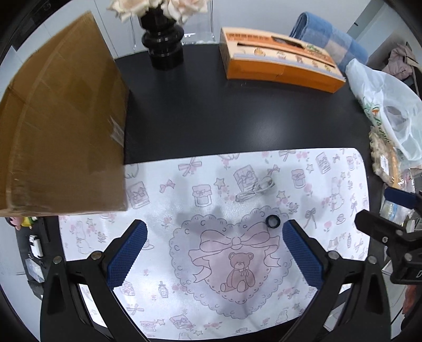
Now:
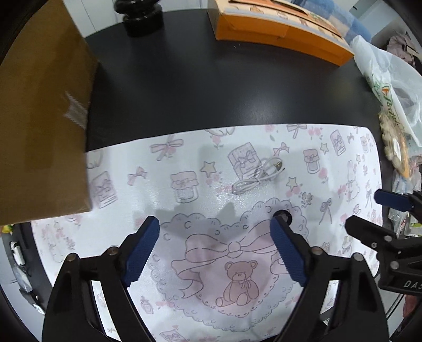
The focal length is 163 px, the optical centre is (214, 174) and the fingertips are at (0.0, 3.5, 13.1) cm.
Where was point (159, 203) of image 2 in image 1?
[182, 206]
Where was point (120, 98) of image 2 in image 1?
[151, 125]
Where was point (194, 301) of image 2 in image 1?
[203, 285]
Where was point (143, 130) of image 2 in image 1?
[170, 151]
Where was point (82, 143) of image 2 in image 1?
[121, 158]
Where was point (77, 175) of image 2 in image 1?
[119, 182]
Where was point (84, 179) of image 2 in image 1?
[123, 185]
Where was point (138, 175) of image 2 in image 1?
[168, 185]
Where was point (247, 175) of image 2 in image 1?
[247, 188]
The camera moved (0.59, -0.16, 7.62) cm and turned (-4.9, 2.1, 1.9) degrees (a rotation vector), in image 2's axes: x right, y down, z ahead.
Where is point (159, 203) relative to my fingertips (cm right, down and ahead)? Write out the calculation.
Match in image 1: (182, 206)
Lens distortion: too large to triangulate
Estimated depth ≈ 17.9 cm
Right of the camera ≈ -6.4 cm
Down from the camera ≈ 3.4 cm
Offset = (right, down, depth) − fingertips = (-6.4, 3.4, 17.9) − (0.0, 3.5, 13.1) = (-6.4, -0.1, 4.8) cm
Between the fingers? no
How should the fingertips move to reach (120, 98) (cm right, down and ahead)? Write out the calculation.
Match in image 1: (151, 125)
Lens distortion: too large to triangulate
Estimated depth ≈ 18.3 cm
Right of the camera ≈ -13.3 cm
Down from the camera ≈ -10.7 cm
Offset = (right, down, depth) − fingertips = (-13.3, -10.7, 18.3) − (0.0, 3.5, 13.1) = (-13.3, -14.2, 5.2) cm
Between the fingers? no
